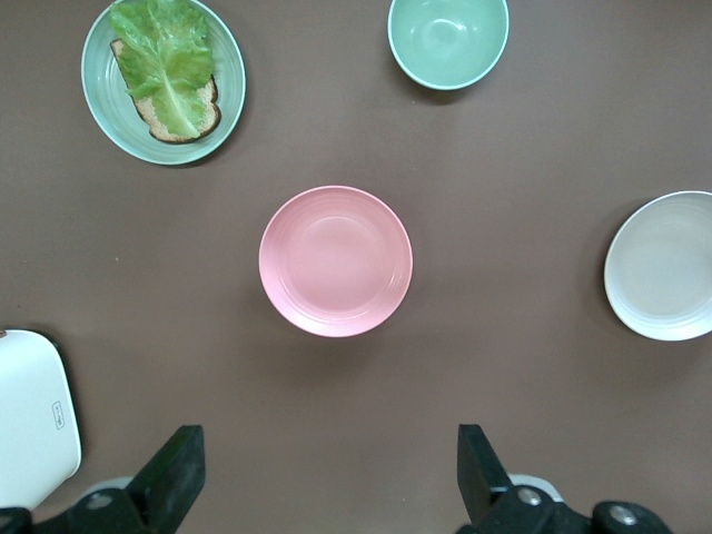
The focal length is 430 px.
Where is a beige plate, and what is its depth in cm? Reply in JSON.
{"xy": [664, 265], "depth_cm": 56.3}
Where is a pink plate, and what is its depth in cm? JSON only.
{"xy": [335, 260], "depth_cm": 57.8}
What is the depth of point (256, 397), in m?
0.618
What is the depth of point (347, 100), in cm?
54.2
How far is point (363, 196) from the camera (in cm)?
54.9
